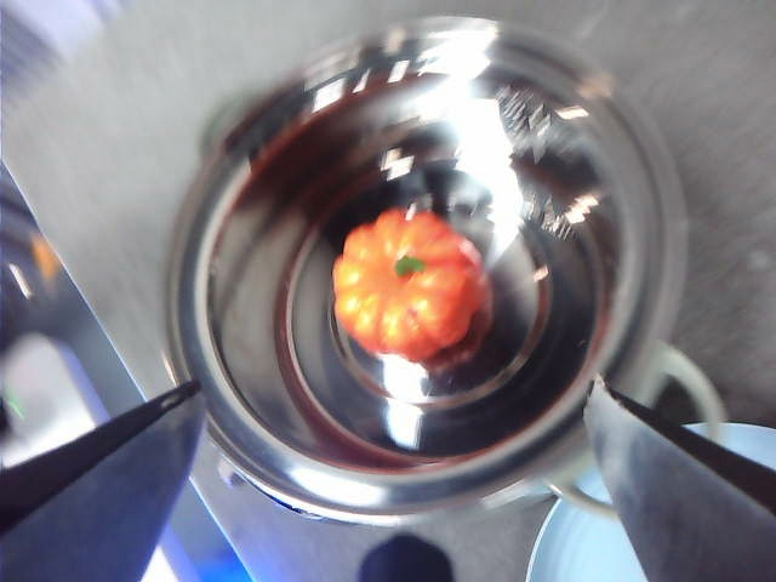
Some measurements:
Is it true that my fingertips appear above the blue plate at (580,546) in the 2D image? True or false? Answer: True.
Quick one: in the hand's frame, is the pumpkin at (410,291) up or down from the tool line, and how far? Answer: For the arm to point straight at the pumpkin at (410,291), its up/down shift in gripper coordinates is 26 millimeters down.
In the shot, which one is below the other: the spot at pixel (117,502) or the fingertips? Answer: The spot at pixel (117,502) appears below the fingertips in the shot.
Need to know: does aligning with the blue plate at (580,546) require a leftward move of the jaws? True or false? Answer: False
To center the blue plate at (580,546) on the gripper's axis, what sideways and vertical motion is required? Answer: It's 99 millimeters to the right and 166 millimeters down in the gripper's frame.
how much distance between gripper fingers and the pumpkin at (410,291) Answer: 139 millimeters away.
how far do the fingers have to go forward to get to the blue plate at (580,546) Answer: 112 millimeters or so.
